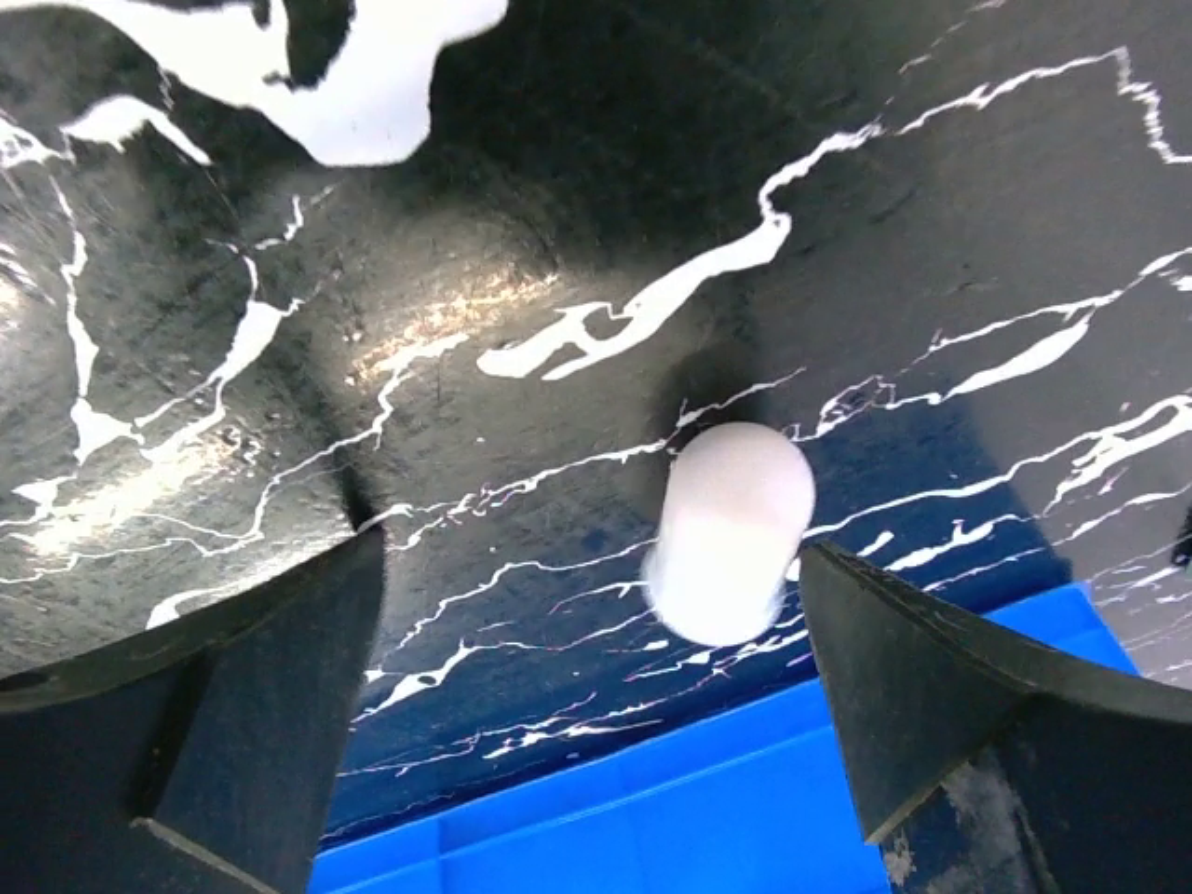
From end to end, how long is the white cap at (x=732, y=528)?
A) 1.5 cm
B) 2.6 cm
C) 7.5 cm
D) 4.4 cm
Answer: D
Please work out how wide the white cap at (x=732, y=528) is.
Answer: 2.6 cm
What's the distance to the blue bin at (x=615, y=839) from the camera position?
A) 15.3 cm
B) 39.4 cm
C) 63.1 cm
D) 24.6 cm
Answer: D
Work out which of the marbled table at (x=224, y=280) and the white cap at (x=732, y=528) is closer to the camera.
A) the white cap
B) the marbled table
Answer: B
